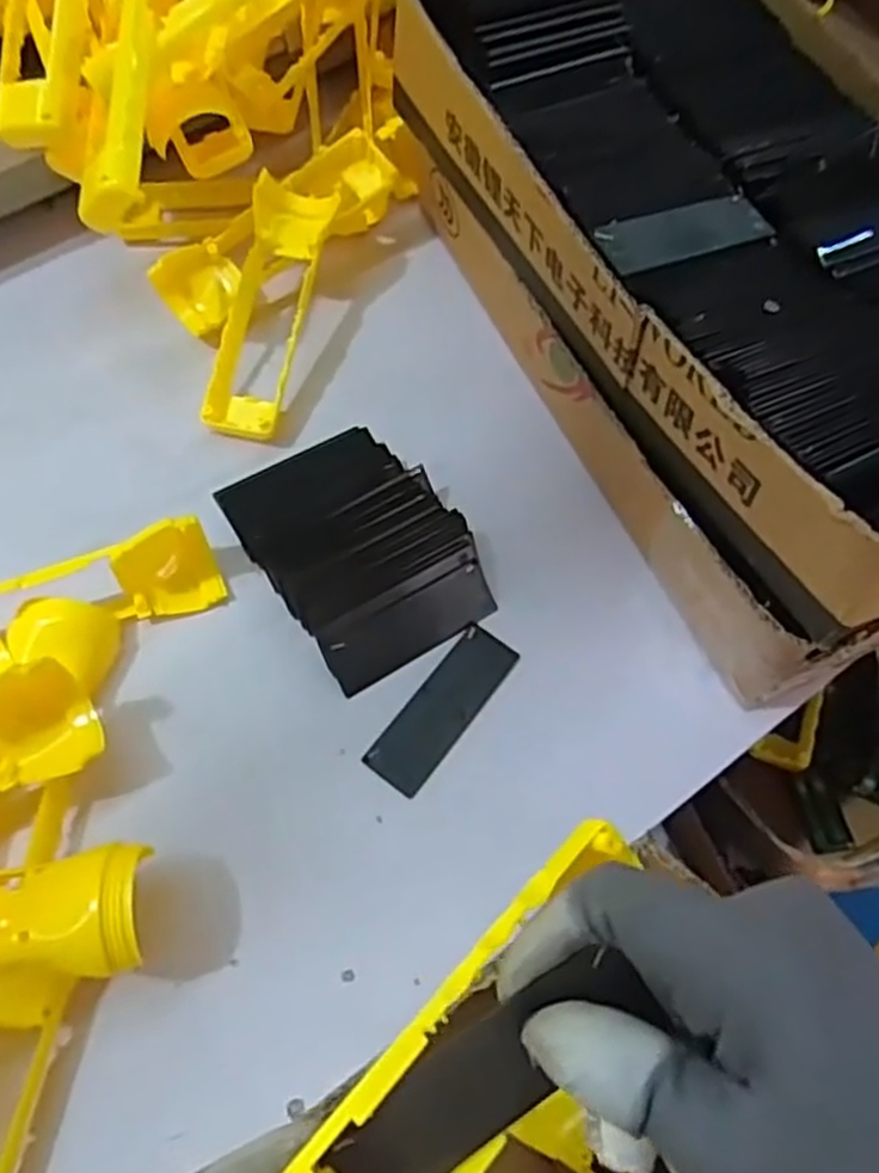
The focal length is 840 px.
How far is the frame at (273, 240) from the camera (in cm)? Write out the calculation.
Edge pixels: (297, 193), (229, 435)
True span ≈ 14.6 cm
Span in the image = √((297 - 229)² + (435 - 193)²) = 251 px
Depth = focal length · true span / span in the image = 840 · 14.6 / 251 = 48.9 cm
